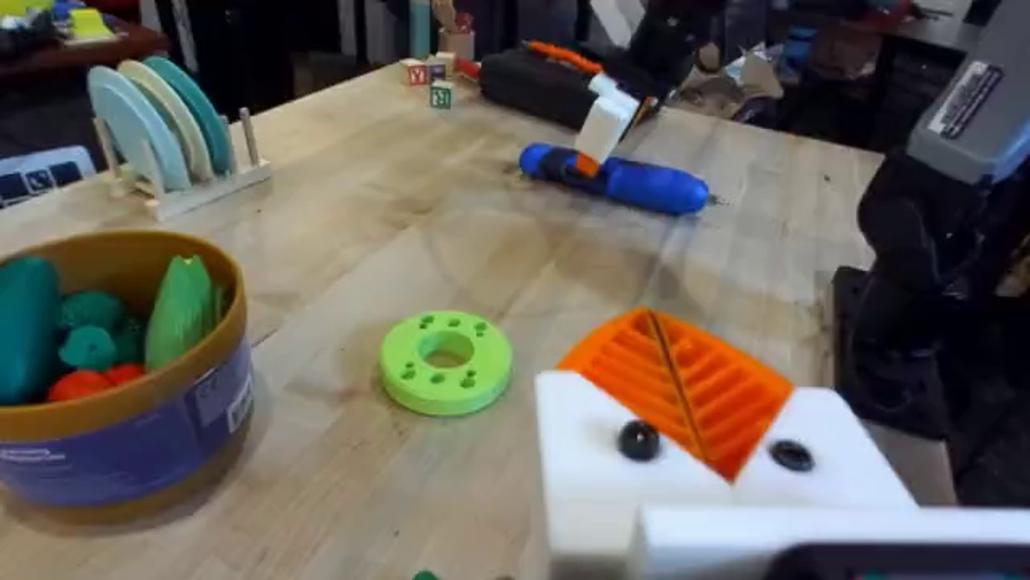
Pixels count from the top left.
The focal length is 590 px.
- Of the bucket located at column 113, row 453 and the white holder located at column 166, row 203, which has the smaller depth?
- the bucket
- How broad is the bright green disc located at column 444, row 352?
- about 8.4 cm
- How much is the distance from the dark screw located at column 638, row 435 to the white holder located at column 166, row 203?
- about 54.6 cm
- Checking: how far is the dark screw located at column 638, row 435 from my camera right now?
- about 10.5 cm
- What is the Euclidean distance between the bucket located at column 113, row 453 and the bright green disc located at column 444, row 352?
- about 20.5 cm
